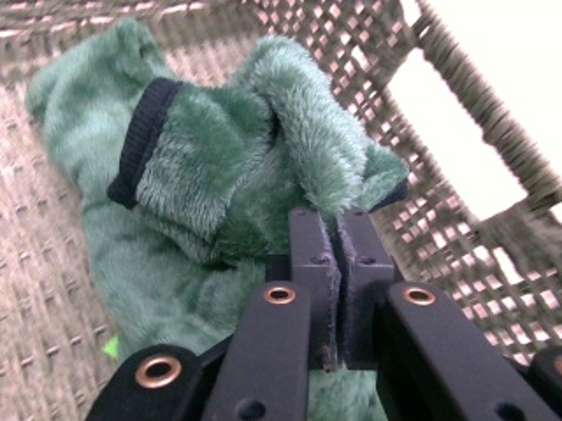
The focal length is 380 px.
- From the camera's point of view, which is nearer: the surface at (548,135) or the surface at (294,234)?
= surface at (294,234)
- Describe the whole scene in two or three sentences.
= A crumpled green fuzzy item with dark trim lies on a greyish-brown woven surface with open gaps at the right. A black gripper with copper-coloured rings at its joints reaches in from the bottom, and its jaws are close together at the fabric.
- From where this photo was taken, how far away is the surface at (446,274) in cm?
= 20.5
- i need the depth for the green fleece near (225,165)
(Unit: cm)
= 12.7
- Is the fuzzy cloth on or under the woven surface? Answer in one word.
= On
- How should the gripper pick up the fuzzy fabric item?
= Pinch a raised fold and lift gently.
